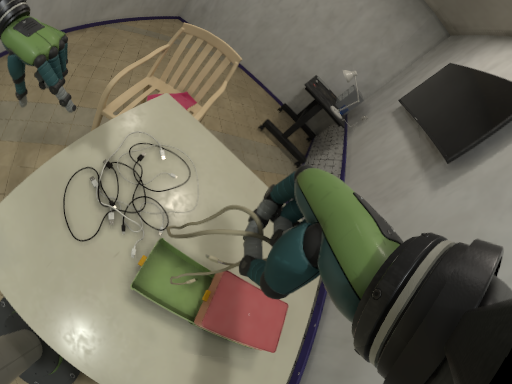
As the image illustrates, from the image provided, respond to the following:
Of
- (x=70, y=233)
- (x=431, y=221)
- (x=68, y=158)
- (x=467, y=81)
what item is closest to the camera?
(x=70, y=233)

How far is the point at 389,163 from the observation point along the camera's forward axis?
1099 mm

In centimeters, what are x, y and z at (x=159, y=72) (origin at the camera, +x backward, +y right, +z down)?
(-177.5, -98.6, -122.0)

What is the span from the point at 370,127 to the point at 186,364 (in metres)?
2.058

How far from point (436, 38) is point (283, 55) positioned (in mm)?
2182

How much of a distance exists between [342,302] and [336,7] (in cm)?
311.7

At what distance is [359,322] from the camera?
56 millimetres

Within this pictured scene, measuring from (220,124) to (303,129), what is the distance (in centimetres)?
138.9

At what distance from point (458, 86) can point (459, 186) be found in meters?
0.801

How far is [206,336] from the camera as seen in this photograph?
0.447m

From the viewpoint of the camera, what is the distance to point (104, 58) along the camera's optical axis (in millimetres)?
1398

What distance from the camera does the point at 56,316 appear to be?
0.251 m

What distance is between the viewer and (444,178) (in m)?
0.660

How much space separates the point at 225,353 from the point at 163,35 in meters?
3.243

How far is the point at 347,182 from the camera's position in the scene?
1373 millimetres

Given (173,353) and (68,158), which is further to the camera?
(68,158)

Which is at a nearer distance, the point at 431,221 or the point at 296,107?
the point at 431,221

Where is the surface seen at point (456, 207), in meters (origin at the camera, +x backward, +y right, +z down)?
(-0.532, 0.738, 0.057)

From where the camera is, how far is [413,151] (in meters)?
0.964

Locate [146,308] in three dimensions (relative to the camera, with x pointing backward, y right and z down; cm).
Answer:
(-39.8, -25.5, 27.2)

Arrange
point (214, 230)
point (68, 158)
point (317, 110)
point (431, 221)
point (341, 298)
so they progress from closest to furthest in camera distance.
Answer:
1. point (341, 298)
2. point (214, 230)
3. point (68, 158)
4. point (431, 221)
5. point (317, 110)

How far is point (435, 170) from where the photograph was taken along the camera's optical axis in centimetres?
73.5

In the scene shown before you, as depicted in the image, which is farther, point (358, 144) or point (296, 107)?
point (296, 107)
